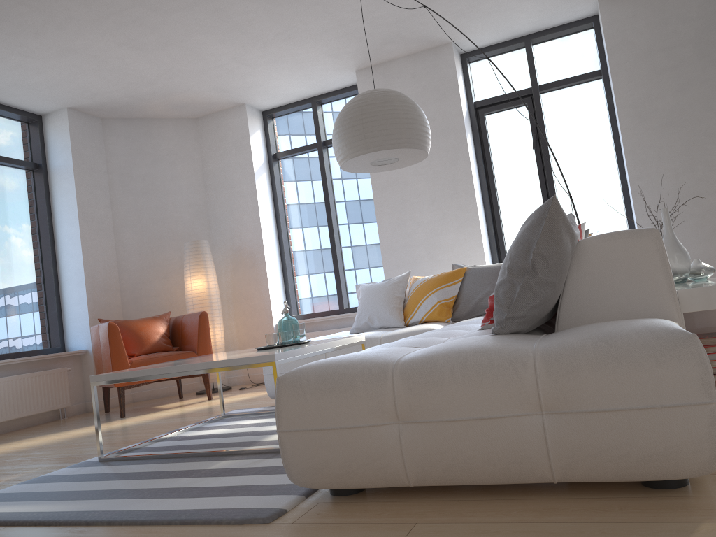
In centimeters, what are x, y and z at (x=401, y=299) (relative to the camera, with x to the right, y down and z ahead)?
(34, 24, 483)

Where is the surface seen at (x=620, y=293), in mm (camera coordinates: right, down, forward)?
(875, 83, 2067)

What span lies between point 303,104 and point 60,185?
8.65 feet

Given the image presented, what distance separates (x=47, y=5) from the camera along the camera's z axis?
433cm

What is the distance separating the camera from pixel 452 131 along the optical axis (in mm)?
5848

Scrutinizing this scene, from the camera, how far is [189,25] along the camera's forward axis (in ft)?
16.0

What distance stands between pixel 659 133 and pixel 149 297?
510 cm

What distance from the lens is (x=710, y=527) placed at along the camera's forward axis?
135 centimetres

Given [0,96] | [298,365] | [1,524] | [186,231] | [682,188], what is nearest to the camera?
[1,524]

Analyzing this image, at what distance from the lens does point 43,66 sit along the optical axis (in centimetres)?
523

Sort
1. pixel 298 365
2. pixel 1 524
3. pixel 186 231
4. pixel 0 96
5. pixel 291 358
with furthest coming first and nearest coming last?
pixel 186 231, pixel 0 96, pixel 298 365, pixel 291 358, pixel 1 524

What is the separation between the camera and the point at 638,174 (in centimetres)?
523

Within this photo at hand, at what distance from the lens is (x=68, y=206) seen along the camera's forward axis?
612cm

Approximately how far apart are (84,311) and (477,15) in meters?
4.57

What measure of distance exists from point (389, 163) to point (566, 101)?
274 cm

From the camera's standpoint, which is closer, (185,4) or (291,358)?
(291,358)

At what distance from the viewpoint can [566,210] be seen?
5.89 metres

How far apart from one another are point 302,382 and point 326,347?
1315mm

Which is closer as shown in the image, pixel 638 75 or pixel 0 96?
pixel 638 75

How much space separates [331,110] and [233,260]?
1.96 meters

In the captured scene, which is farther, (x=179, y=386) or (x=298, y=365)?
(x=179, y=386)

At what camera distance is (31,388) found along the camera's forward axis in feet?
17.5

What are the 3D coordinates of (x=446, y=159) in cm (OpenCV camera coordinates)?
(84, -104, 587)
